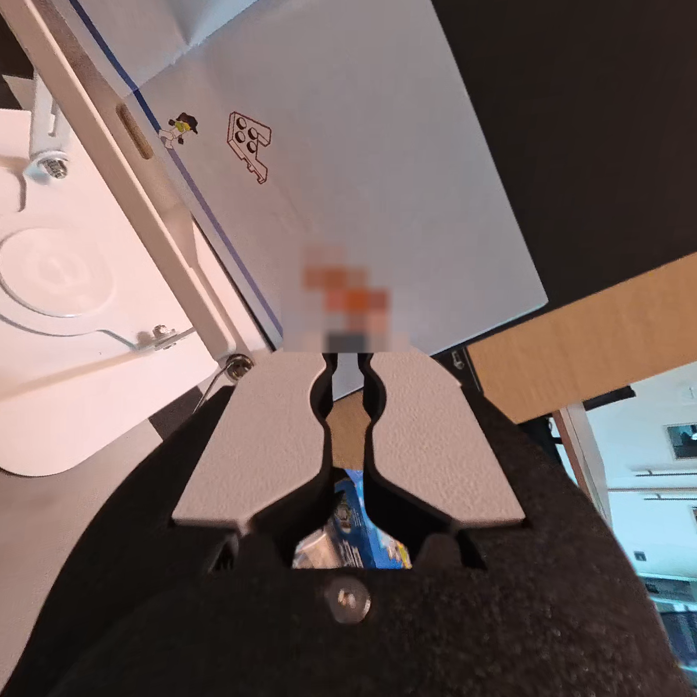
Measured point to point, the blue printed box @ (360, 540) and the spot at (158, 183) are 0.35 m apart.
Looking at the blue printed box @ (360, 540) and the spot at (158, 183), the one further back is the blue printed box @ (360, 540).
Straight-line distance, the spot at (473, 683) to the spot at (72, 126): 0.17 m.
In this photo, of the spot at (118, 279) and the spot at (473, 683), the one closer to the camera is the spot at (473, 683).
Seen from the camera, of the spot at (502, 434) and the spot at (450, 137) the further one is the spot at (450, 137).
